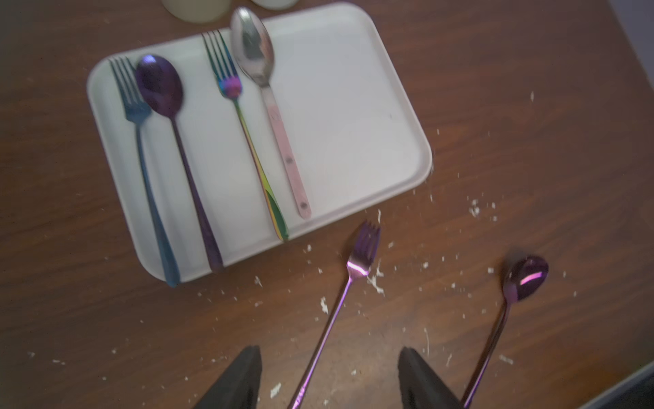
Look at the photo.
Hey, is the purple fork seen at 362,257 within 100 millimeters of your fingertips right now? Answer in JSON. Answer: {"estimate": false}
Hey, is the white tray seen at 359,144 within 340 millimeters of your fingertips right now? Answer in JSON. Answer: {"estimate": true}
